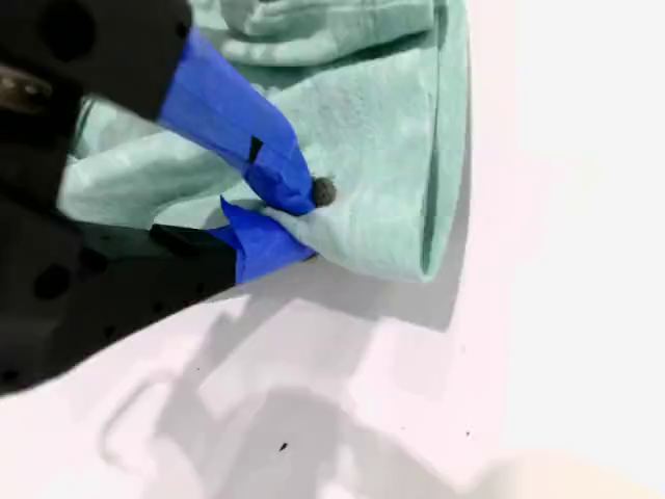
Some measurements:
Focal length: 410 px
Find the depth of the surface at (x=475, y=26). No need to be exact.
around 4 inches
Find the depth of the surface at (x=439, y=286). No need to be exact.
around 4 inches
